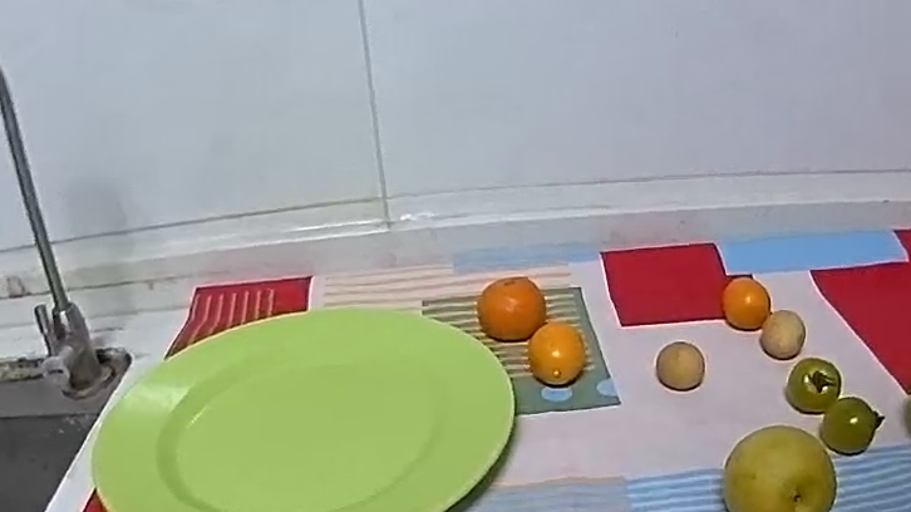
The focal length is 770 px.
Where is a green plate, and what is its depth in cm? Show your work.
Location: (291, 441)
Edges: (94, 478), (512, 400)
Size in the image = √((512 - 94)² + (478 - 400)²) = 425 px
Physical size ≈ 21.4 cm
Distance from the camera = focal length · physical size / size in the image = 770 · 21.4 / 425 = 38.8 cm
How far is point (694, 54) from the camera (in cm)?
49.0
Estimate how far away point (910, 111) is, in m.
0.499
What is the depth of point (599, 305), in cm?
49.7
